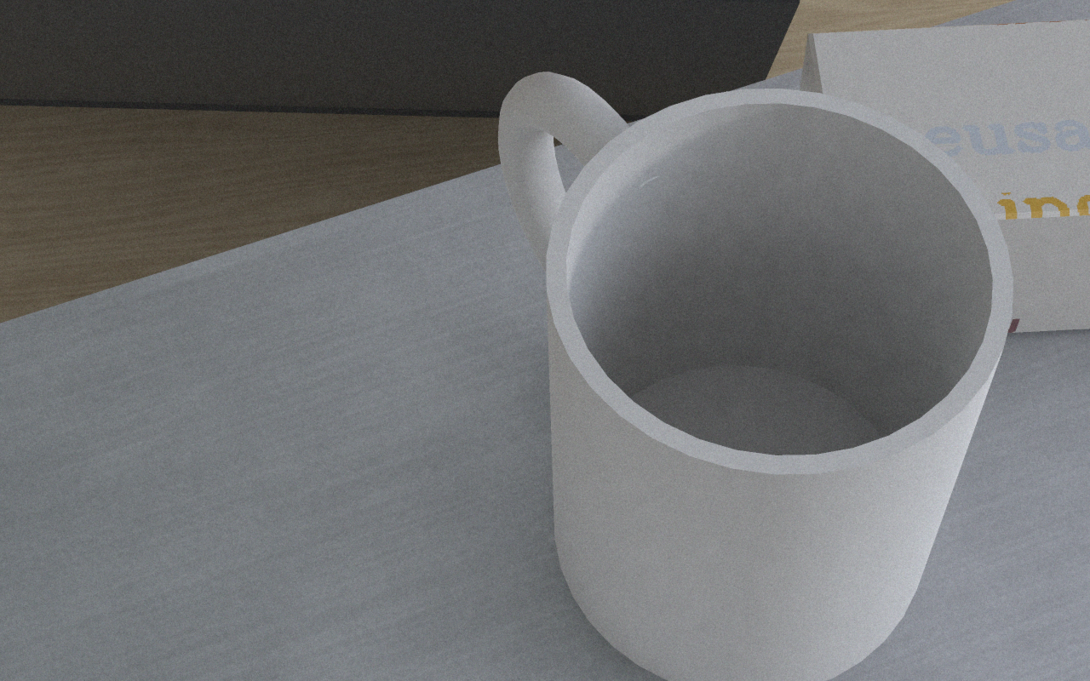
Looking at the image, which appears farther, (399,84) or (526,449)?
(399,84)

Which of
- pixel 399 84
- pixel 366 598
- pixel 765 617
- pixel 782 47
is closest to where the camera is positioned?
pixel 765 617

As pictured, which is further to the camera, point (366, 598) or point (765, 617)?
point (366, 598)

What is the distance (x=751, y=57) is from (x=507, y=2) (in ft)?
0.330

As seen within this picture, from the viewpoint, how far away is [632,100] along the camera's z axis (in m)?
0.666

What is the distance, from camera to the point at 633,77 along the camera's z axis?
621mm

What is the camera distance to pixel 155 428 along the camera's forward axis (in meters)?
0.357

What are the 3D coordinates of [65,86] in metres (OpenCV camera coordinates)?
(-0.174, -0.092, 0.676)

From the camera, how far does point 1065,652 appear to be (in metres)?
0.329

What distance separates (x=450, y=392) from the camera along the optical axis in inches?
14.16

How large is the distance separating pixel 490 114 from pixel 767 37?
0.180m

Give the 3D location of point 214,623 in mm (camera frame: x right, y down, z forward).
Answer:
(-59, 51, 335)

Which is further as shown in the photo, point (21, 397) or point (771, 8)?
point (771, 8)

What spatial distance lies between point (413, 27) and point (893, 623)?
0.922 feet

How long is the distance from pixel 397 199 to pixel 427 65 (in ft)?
0.772

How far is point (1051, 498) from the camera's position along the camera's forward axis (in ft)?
1.133

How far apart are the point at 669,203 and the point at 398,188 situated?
39.4 centimetres

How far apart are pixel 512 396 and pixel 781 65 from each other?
392 millimetres

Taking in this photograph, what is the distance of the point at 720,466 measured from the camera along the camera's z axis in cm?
25.7

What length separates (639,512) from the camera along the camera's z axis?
0.922 ft

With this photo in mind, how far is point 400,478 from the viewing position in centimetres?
35.0

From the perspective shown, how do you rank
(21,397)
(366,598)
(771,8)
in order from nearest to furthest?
(366,598) → (21,397) → (771,8)

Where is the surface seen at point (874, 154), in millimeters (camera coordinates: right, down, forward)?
(52, -29, 293)
